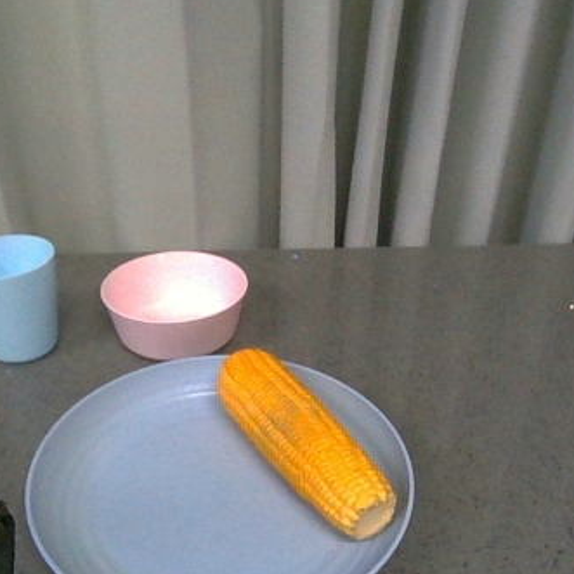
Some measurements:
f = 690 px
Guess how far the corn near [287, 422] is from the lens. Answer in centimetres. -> about 42.0 cm
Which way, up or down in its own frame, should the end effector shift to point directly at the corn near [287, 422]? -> down
